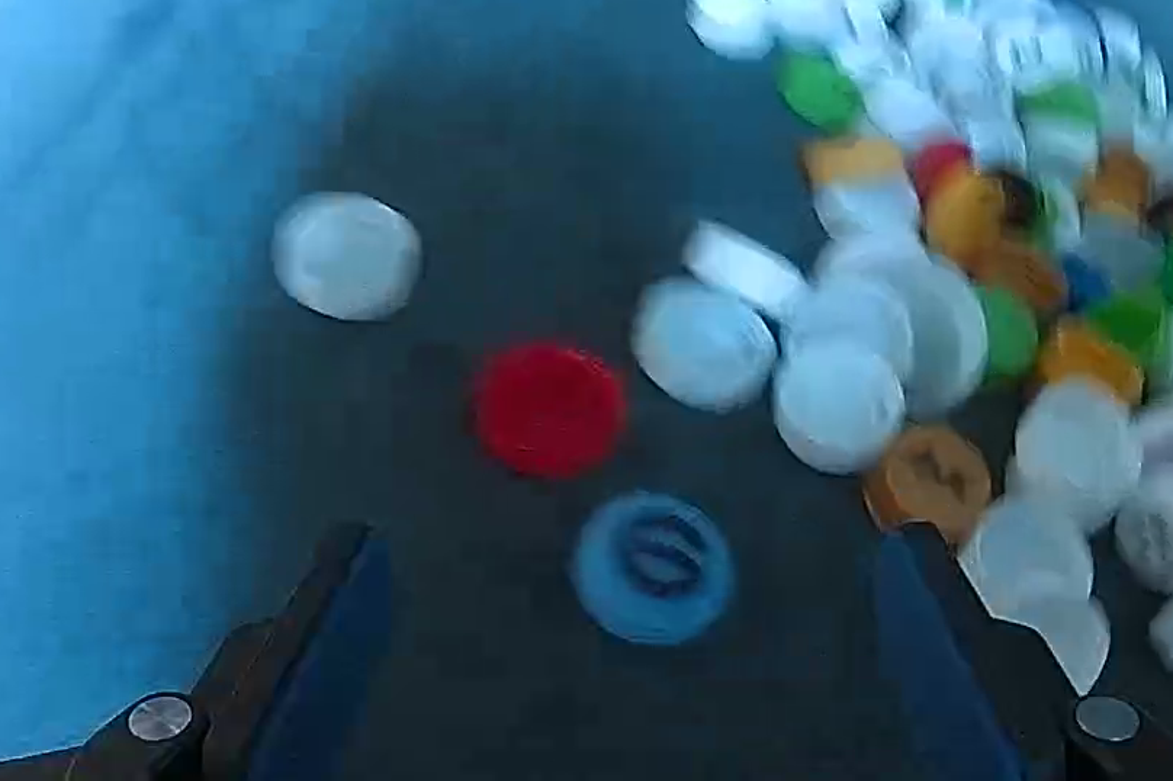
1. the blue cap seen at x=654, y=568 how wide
34 millimetres, roughly.
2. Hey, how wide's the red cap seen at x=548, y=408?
Somewhere near 35 millimetres.
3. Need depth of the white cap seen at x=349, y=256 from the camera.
Approximately 213 millimetres.
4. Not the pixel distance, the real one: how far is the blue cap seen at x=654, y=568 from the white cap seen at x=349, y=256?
Estimated: 106 millimetres.
